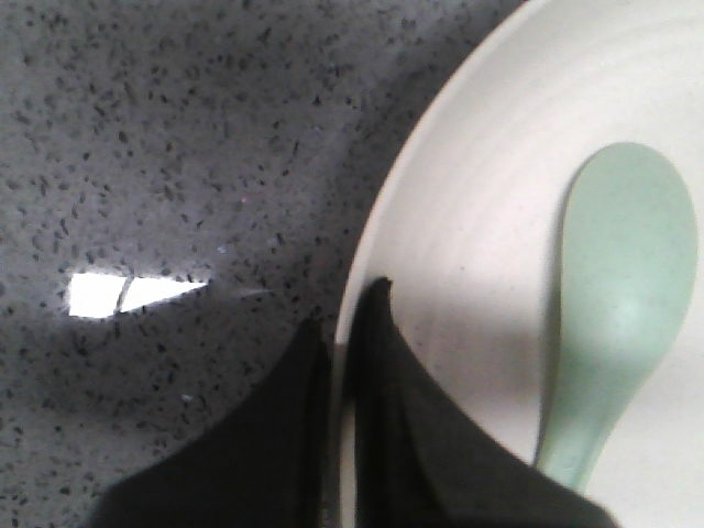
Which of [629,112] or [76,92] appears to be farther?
[629,112]

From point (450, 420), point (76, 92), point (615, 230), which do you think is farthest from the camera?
point (615, 230)

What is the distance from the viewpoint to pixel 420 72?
0.139m

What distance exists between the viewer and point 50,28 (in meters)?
0.126

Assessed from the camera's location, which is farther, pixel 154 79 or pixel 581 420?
pixel 581 420

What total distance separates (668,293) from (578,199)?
3.8cm

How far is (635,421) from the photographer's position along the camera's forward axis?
165 millimetres

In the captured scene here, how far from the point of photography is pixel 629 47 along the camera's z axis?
0.490 feet

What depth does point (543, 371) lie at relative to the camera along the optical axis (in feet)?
0.524

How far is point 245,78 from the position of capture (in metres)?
0.133

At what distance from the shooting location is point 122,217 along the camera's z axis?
13.1 centimetres

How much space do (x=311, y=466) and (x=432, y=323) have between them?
7.1 centimetres

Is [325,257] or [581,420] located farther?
[581,420]

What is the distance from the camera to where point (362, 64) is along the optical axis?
0.449 feet

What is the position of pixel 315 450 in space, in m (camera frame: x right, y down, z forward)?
(-0.006, 0.035, 0.089)

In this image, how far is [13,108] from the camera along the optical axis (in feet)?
0.413

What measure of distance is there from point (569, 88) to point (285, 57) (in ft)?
0.254

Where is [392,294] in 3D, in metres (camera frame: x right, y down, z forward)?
(0.010, 0.014, 0.137)

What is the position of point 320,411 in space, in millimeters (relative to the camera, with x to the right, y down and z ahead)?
(-6, 32, 100)

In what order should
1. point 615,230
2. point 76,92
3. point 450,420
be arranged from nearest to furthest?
point 450,420, point 76,92, point 615,230

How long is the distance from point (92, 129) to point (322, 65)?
5.7cm

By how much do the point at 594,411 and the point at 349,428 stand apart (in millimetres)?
87

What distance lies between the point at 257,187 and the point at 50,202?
4.8cm
